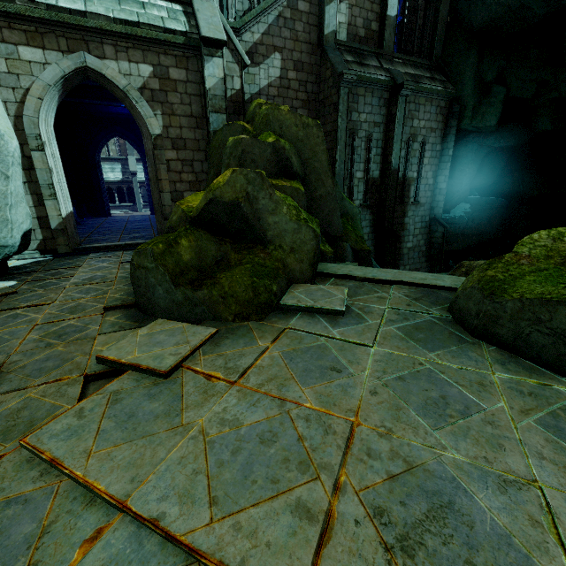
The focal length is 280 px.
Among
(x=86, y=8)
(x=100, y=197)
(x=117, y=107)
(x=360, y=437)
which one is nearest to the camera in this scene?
(x=360, y=437)

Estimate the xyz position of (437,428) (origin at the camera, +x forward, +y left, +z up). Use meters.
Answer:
(2.38, -1.30, -1.22)

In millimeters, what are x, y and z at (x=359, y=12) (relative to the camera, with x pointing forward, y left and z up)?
(12062, -3261, 11516)

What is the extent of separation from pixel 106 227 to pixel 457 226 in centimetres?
2067

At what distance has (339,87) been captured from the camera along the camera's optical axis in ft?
36.2

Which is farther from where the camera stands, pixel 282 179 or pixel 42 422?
pixel 282 179

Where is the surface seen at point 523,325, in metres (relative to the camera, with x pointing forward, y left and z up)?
(3.25, -2.76, -0.48)

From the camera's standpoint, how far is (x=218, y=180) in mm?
5383

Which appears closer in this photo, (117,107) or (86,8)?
(86,8)

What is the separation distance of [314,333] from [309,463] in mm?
1943

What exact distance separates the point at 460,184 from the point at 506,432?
17309 millimetres

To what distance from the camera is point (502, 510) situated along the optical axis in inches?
69.6

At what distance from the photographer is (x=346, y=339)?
372 centimetres

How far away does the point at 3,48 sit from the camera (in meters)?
7.16

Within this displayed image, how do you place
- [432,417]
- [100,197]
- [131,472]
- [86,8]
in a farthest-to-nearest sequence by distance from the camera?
[100,197] → [86,8] → [432,417] → [131,472]

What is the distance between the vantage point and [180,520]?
1.71m

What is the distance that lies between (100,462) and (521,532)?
110 inches

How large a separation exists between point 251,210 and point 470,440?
457 centimetres

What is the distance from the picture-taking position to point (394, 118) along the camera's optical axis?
1256 cm

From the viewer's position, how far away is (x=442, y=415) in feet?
8.25

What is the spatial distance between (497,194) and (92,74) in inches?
950

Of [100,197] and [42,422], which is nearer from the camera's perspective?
[42,422]

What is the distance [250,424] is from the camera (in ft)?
7.86
